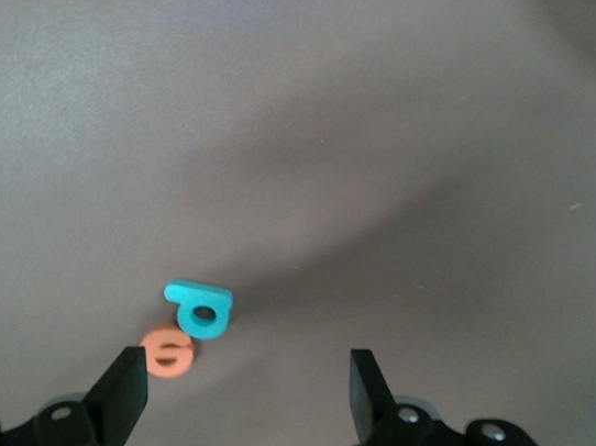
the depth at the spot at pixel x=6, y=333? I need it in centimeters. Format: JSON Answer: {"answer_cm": 19.8}
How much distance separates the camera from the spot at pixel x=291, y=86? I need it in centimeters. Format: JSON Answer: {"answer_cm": 18.6}
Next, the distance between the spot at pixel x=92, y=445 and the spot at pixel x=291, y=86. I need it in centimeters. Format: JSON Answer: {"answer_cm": 15.0}
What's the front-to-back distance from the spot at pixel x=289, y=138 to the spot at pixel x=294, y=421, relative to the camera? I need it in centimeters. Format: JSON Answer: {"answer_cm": 3.8}
